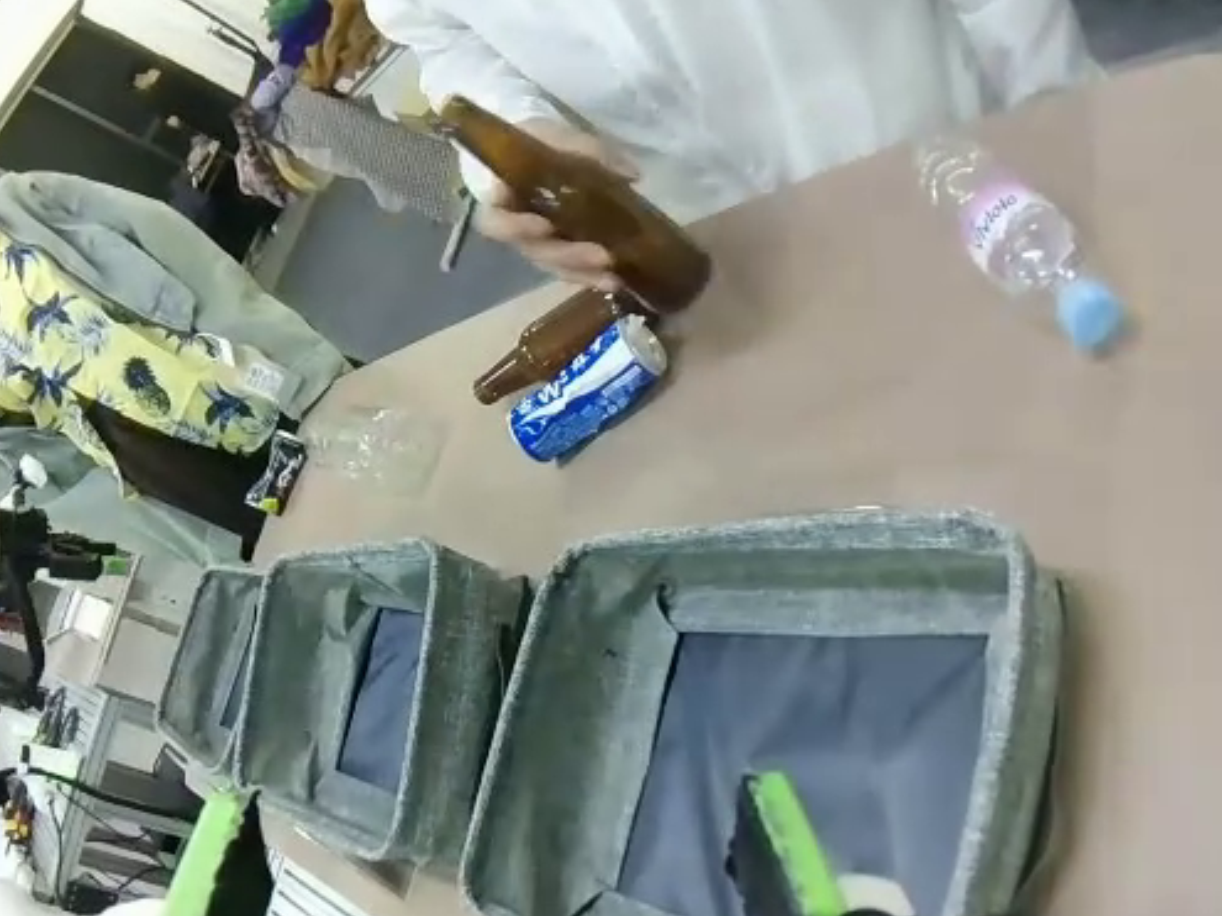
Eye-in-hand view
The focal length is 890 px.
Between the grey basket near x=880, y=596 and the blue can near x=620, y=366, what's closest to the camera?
grey basket
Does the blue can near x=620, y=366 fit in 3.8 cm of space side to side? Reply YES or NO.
NO
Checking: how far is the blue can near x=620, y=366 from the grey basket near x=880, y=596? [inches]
10.6
